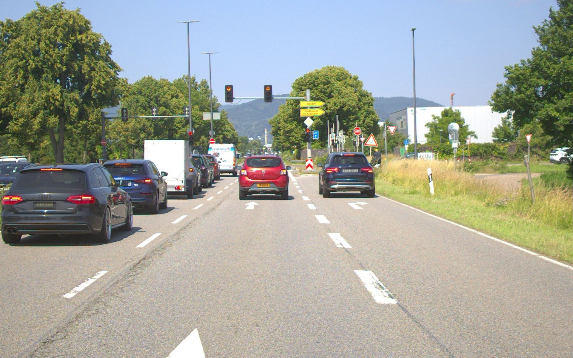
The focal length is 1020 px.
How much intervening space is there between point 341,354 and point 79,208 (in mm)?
9741

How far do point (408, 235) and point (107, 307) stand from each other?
995 cm

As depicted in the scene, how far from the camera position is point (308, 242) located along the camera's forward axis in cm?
1804

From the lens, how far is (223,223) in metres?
23.3

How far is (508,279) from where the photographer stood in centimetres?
1281

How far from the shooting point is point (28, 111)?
77745 mm

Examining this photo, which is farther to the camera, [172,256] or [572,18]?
[572,18]

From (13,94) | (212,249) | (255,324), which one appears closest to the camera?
(255,324)

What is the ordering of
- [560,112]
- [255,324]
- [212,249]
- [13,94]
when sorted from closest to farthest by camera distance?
[255,324] < [212,249] < [560,112] < [13,94]

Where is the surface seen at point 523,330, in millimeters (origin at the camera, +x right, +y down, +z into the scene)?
(2092, 1347, 8953)

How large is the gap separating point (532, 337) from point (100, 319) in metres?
3.96

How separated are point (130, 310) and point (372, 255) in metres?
6.20

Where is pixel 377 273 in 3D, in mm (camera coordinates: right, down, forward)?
(1208, 1268, 13368)

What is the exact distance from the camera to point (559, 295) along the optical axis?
1126 centimetres

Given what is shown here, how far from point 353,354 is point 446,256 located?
7801 mm

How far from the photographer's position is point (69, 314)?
992 cm

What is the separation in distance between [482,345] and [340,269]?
217 inches

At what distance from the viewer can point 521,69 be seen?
44.1m

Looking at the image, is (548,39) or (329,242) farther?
(548,39)

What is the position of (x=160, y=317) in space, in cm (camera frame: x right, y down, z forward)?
(-119, 135, 975)

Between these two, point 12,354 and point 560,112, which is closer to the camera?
point 12,354

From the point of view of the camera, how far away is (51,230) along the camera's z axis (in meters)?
16.9

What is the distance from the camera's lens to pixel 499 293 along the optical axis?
11.4 meters
